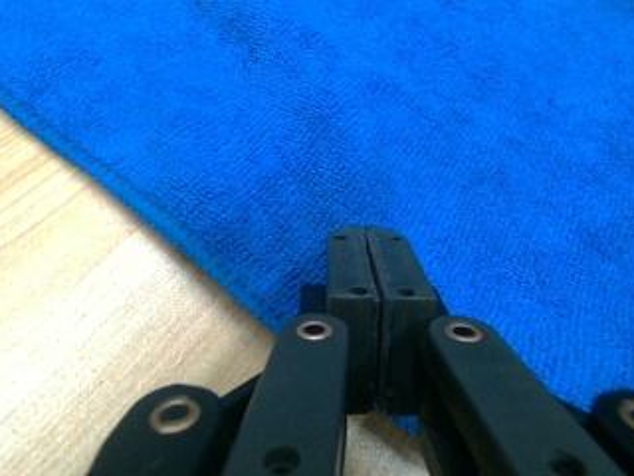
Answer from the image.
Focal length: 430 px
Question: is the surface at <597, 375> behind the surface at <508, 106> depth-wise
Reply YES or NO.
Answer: NO.

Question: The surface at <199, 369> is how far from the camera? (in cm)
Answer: 12.7

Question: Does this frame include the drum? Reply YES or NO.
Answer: NO.

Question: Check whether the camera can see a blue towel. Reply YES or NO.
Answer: YES.

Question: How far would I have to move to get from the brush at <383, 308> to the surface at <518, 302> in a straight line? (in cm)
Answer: No brush in this image.

